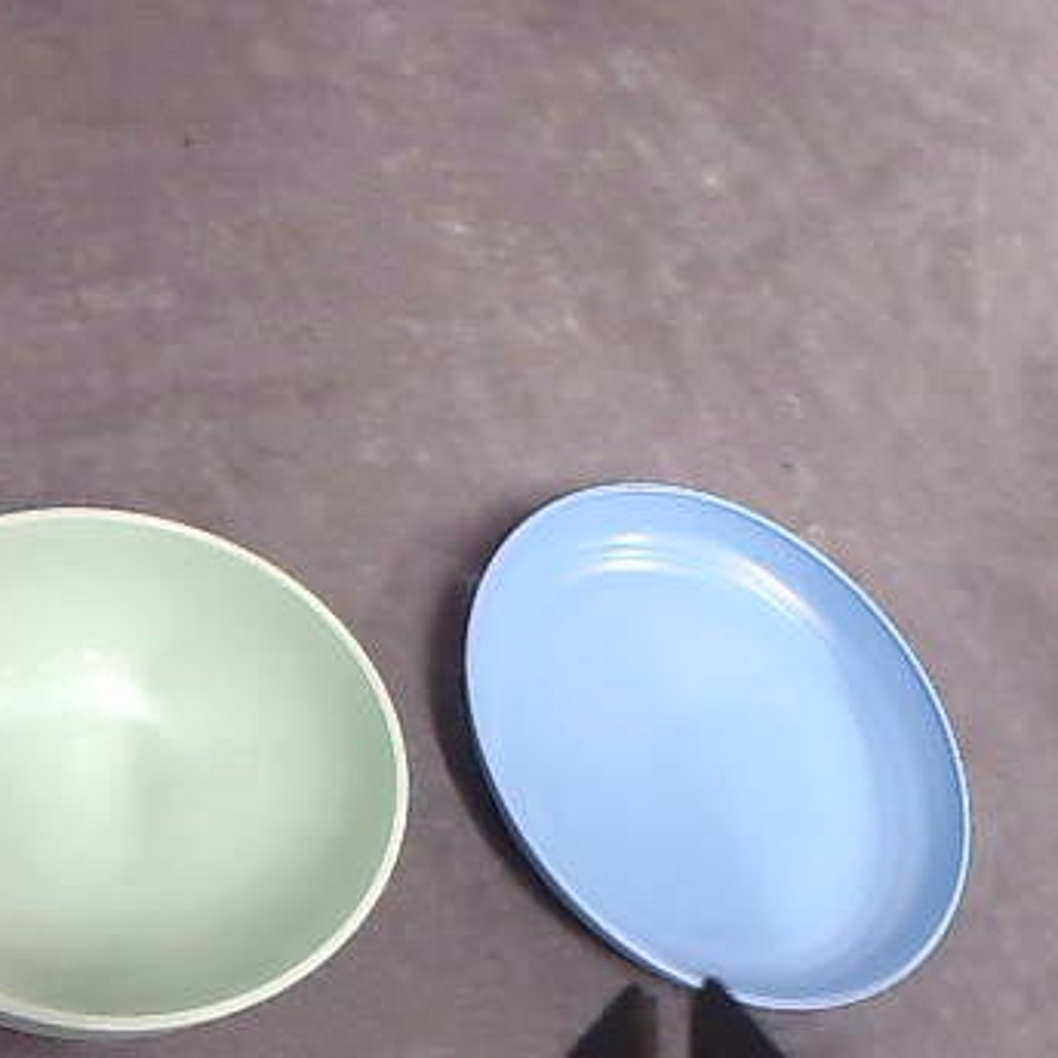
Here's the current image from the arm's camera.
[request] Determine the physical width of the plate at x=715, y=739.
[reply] 197 millimeters
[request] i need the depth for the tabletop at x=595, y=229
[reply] 614 millimeters
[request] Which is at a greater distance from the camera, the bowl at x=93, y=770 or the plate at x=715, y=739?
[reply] the plate
